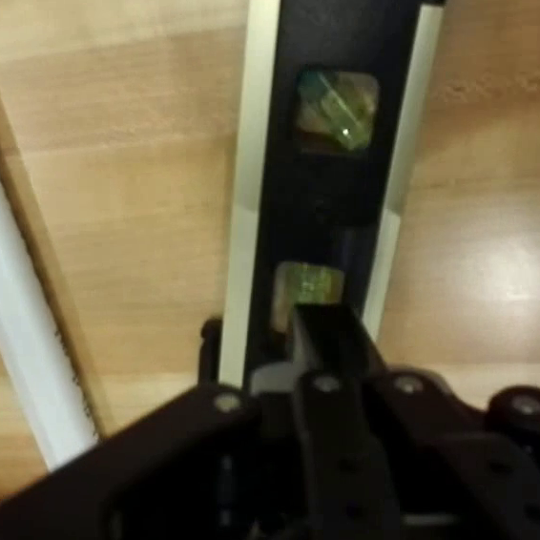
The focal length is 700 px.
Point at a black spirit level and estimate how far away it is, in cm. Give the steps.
Pixel: (325, 192)
Endpoints: (236, 147), (412, 166)
Size in pixels = √((412 − 236)² + (166 − 147)²) = 177 px
Actual size ≈ 4.0 cm
Distance from the camera = focal length × actual size ÷ size in pixels = 700 × 4.0 ÷ 177 = 15.8 cm
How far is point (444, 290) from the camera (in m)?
0.203
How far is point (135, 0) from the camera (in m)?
0.183
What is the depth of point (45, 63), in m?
0.197
